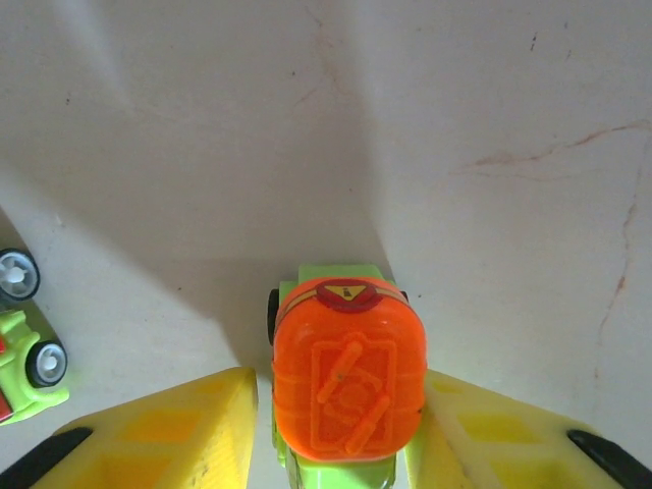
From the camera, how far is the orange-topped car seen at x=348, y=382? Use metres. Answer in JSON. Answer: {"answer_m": 0.062}
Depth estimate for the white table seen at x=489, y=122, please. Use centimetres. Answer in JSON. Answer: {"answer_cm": 8.6}
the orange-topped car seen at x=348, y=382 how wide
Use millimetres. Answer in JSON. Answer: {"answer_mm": 24}
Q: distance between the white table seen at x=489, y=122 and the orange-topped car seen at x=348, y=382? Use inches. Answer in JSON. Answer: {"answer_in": 2.5}
